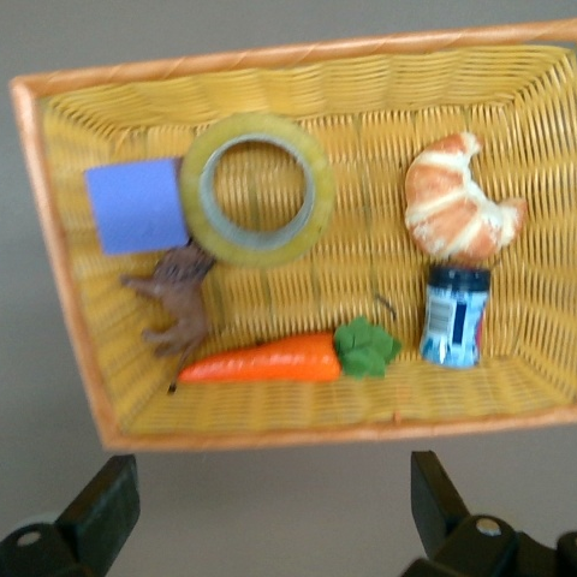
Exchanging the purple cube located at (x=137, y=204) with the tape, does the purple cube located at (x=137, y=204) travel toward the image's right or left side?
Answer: Right.
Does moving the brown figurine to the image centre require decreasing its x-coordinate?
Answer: No.
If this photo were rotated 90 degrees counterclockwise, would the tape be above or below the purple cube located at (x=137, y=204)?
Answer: Above.
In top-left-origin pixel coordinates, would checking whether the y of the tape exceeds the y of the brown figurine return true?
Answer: No.
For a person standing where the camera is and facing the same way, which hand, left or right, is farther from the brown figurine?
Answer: Right.
